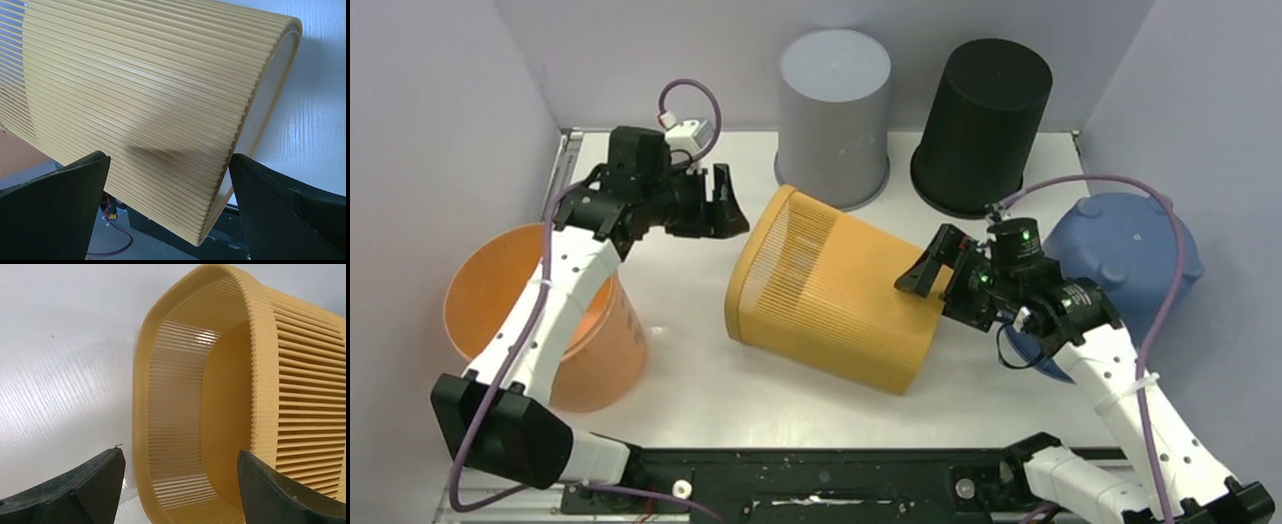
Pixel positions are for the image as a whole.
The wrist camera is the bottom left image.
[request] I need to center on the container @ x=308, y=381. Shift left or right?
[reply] right
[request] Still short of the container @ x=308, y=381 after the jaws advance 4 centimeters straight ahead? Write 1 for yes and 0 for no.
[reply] 1
